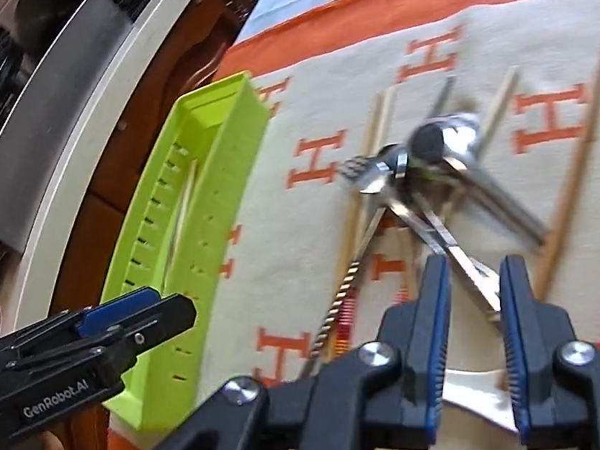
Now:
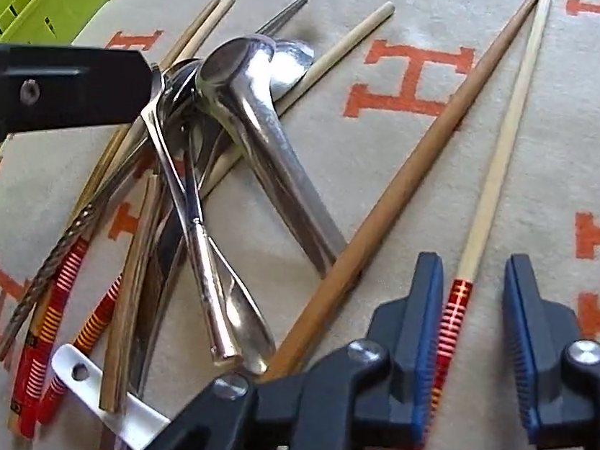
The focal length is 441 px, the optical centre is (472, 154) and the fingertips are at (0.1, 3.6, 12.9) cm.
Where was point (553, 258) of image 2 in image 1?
out of view
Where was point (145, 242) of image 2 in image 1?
[415, 271]
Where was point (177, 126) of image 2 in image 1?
[402, 193]
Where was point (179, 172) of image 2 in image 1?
[422, 221]
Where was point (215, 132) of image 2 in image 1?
[434, 189]
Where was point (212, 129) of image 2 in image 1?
[431, 187]
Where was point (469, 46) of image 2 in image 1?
[579, 82]
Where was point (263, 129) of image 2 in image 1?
[476, 176]
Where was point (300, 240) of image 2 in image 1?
[523, 234]
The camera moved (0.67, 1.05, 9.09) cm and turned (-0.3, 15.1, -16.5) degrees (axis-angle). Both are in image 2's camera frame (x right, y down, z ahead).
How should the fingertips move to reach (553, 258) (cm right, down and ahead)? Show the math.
Match in image 1: out of view, so can't triangulate
Depth by eye ≈ 13.3 cm
Right of the camera = (x - centre x) × depth / focal length = (553 - 472) × 13.3 / 441 = 2.4 cm
Down from the camera = (y - centre y) × depth / focal length = (258 - 154) × 13.3 / 441 = 3.1 cm
Offset = (right, down, depth) - fingertips = (2.4, 3.1, 13.3) - (0.1, 3.6, 12.9) = (2.3, -0.5, 0.4) cm
Between the fingers? maybe
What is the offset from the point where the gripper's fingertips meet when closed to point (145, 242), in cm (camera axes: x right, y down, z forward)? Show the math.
Match in image 1: (415, 271)
Lens distortion: too large to triangulate
Depth by eye ≈ 11.5 cm
Right of the camera ≈ -10.9 cm
Down from the camera ≈ 2.9 cm
Offset = (right, down, depth) - fingertips = (-10.9, 2.9, 11.5) - (0.1, 3.6, 12.9) = (-11.0, -0.7, -1.4) cm
Between the fingers? no
